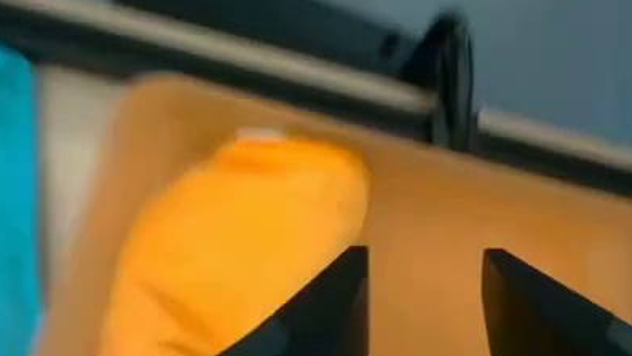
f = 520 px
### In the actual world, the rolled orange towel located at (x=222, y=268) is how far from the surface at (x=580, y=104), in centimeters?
about 84.4 centimeters

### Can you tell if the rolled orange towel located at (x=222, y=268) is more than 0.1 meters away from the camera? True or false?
true

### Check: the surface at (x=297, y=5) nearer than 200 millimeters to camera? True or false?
false

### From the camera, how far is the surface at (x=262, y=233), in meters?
about 0.245 meters

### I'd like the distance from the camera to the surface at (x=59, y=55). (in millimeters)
about 270 millimeters

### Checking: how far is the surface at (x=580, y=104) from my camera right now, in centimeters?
about 88.5 centimeters

